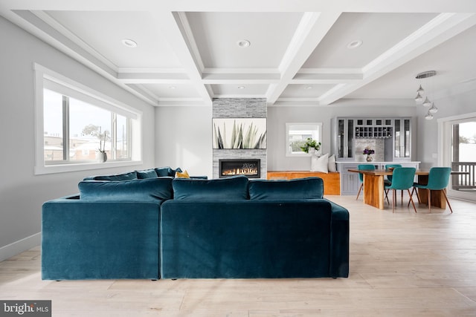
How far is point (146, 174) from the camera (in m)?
3.783
